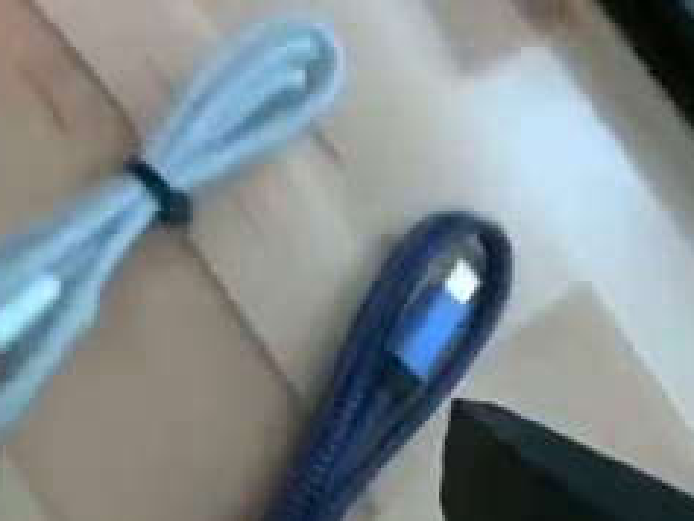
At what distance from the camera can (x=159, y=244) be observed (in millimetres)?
193

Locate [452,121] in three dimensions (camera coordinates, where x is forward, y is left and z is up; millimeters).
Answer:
(232, -23, 32)

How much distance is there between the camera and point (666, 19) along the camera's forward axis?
254mm

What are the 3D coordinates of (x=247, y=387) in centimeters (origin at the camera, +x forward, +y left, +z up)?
(19.1, 2.0, -2.5)

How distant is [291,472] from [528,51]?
0.124 m

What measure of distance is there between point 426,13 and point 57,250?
0.117 metres

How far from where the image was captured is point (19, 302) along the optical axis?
0.157 m

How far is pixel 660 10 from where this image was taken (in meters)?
0.254

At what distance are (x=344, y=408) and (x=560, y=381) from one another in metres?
0.058

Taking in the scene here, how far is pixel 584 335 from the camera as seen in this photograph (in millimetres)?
227

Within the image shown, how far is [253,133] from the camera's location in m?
0.194

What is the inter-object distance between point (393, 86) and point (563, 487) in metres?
0.154

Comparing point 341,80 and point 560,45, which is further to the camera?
point 560,45

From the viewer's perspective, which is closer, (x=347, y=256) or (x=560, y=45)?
(x=347, y=256)

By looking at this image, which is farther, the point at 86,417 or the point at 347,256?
the point at 347,256

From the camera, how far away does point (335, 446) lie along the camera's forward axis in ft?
0.601

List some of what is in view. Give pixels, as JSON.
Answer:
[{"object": "dark blue braided cable", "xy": [361, 446]}, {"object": "white bundled cable", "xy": [101, 247]}]

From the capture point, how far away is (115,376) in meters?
0.180
